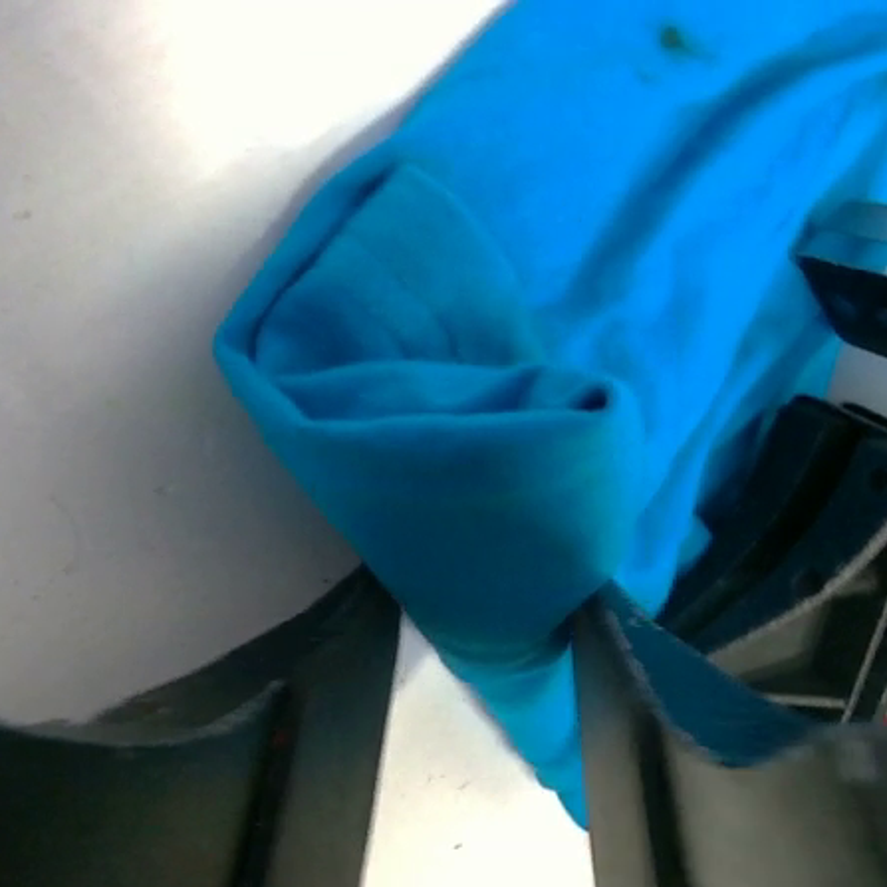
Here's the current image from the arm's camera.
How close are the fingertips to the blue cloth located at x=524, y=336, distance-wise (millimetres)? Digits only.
47
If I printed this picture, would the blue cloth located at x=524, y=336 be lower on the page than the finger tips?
no
